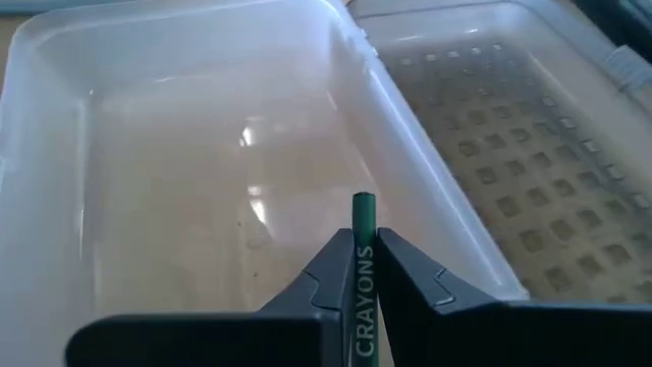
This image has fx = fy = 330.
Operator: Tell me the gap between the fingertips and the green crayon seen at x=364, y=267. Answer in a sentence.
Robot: Distance is 17 millimetres.
